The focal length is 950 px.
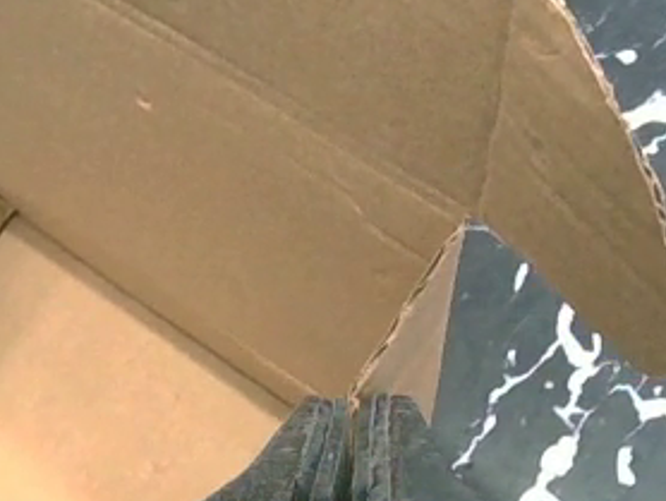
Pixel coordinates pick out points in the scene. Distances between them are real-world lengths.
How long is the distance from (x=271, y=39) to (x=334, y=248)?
0.046 metres

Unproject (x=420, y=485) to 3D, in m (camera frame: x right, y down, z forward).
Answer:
(0.010, 0.026, 0.101)

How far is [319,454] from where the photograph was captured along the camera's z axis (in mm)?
117

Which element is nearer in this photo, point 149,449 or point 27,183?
point 27,183

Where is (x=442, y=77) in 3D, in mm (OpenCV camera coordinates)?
(16, -25, 140)

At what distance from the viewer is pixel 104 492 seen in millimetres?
283

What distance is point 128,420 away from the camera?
0.286 m

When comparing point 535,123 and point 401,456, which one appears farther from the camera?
point 535,123

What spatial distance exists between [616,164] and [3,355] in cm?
22.6

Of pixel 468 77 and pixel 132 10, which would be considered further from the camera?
pixel 132 10

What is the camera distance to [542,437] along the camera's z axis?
277mm

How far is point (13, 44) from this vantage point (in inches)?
8.28

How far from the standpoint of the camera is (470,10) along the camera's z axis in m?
0.130

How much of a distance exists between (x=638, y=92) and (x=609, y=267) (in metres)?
0.208

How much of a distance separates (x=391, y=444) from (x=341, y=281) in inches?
3.29

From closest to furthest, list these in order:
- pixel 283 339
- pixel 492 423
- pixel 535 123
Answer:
pixel 535 123
pixel 283 339
pixel 492 423

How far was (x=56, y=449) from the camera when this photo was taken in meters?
0.288

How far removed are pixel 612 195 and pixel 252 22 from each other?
6.5 cm

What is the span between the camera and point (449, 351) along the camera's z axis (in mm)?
294

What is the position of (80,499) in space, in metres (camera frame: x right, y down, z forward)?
(-0.075, 0.075, 0.284)

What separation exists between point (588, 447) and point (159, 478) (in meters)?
0.128

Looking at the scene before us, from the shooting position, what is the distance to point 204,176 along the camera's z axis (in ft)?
0.649

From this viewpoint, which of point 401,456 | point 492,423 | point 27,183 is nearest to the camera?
point 401,456
